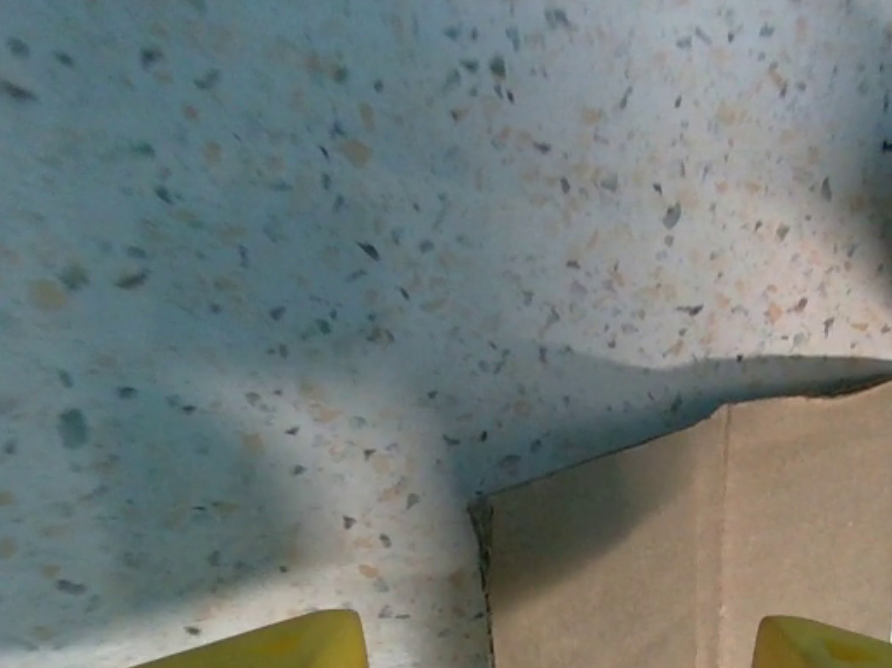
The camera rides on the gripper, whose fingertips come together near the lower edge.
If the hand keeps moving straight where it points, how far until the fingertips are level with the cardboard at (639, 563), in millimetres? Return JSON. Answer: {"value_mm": 31}
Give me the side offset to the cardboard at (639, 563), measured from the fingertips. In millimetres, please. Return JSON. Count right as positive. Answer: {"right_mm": 15}
